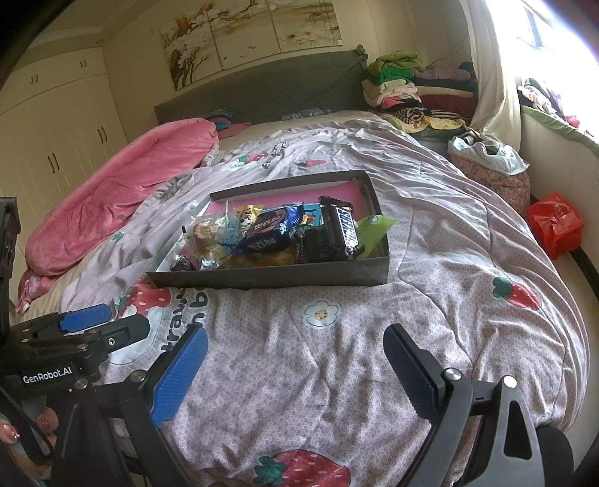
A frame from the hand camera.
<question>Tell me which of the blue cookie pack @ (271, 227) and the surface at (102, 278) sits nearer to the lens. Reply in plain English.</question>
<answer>Between the blue cookie pack @ (271, 227) and the surface at (102, 278), the one more in the foreground is the blue cookie pack @ (271, 227).</answer>
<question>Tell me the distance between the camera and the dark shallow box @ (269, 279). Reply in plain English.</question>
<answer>The estimated depth of the dark shallow box @ (269, 279) from the camera is 232 millimetres.</answer>
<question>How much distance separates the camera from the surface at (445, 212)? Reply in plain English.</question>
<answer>In this image, the depth of the surface at (445, 212) is roughly 258 millimetres.</answer>
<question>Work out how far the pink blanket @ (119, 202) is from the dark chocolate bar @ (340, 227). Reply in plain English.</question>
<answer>The distance separating the pink blanket @ (119, 202) and the dark chocolate bar @ (340, 227) is roughly 751 millimetres.</answer>
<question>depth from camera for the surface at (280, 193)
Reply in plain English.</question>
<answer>Along the camera's viewing axis, the surface at (280, 193) is 408 millimetres out.</answer>
